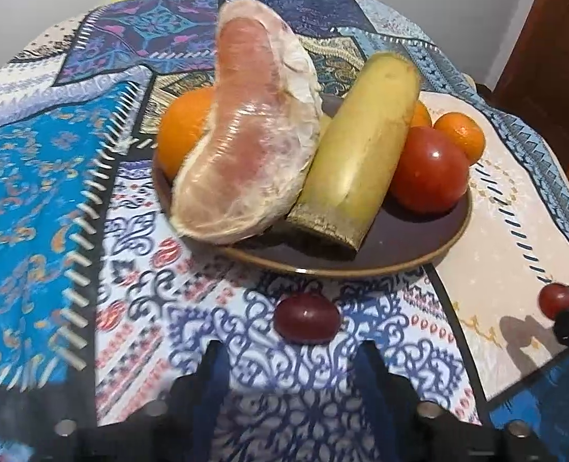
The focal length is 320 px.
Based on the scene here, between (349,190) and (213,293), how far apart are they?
0.074 meters

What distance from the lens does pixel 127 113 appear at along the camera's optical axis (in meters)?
0.223

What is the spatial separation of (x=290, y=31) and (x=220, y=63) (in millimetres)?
33

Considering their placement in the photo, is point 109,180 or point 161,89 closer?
point 109,180

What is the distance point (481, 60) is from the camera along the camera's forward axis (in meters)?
1.559

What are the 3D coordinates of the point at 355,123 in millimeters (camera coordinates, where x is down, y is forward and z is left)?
(-47, 131, -30)

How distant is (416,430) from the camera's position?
0.064 meters

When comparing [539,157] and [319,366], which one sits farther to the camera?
[539,157]

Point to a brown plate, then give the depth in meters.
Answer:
(417, 249), 0.137 meters

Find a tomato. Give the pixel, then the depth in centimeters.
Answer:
[430, 169], 14.6 centimeters

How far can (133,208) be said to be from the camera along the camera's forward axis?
0.164 m

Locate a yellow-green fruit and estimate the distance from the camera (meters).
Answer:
(360, 156), 0.126 meters

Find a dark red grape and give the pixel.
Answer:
(307, 318)

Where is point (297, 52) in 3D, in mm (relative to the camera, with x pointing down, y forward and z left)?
(-74, 117, -5)

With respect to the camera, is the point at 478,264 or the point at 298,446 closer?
the point at 298,446

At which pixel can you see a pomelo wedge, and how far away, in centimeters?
(246, 140), 11.9 centimeters

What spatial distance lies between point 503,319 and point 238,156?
0.163m

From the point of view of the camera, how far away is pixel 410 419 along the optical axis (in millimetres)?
68

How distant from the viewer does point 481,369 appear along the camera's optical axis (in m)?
0.124

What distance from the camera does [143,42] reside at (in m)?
0.311

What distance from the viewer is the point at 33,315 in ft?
0.374

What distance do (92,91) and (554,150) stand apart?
209.8 cm
